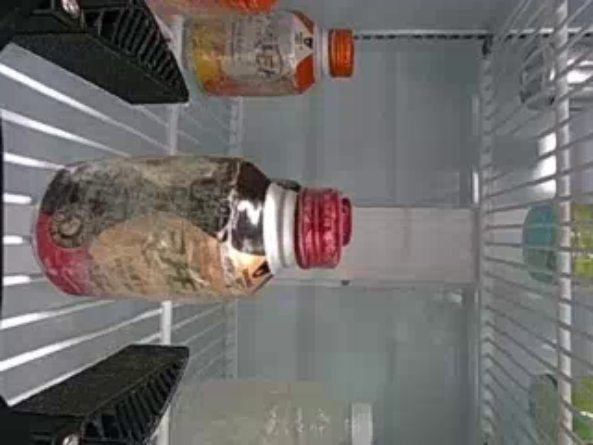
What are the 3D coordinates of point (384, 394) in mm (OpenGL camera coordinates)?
(101, -196, -451)

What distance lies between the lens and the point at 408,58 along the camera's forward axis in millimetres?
453

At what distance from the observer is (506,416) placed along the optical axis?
0.367 metres

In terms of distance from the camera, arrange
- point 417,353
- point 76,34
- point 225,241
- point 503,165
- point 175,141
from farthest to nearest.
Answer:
point 417,353 > point 503,165 > point 175,141 > point 225,241 > point 76,34

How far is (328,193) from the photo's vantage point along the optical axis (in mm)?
188

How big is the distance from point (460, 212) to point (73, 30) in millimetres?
406

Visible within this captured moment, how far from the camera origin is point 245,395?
32.3cm

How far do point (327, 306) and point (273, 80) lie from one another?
0.262 meters

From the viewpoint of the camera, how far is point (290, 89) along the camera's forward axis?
1.069ft

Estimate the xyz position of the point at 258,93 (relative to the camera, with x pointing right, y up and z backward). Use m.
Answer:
(-0.030, 0.106, -0.334)

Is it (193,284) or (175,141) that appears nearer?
(193,284)

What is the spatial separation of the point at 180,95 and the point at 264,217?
6.1 centimetres

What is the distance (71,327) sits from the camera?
14.07 inches

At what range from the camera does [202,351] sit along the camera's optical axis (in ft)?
1.328

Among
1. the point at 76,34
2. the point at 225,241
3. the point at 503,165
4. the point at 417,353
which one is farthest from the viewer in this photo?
the point at 417,353

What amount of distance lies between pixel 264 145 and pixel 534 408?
1.236 feet

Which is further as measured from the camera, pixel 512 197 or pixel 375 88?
pixel 375 88

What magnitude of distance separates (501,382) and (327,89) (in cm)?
37.0

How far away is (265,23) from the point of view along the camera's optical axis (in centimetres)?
30.5

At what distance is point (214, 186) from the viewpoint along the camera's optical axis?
0.174 meters

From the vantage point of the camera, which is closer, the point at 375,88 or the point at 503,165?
the point at 503,165

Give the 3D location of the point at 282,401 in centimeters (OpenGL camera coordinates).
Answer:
(-1.0, -14.0, -31.8)

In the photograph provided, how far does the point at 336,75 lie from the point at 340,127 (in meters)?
0.144
